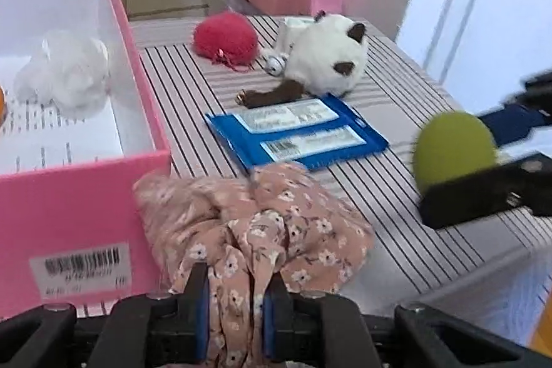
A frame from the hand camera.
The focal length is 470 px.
If you convert top-origin pixel y to y-up coordinates using y' = height - y, which has the smaller y', the red ball or the blue packet at pixel 296,139? -> the blue packet
Assuming the lens faces north, is the white plush cat east or west of the red ball? -> east
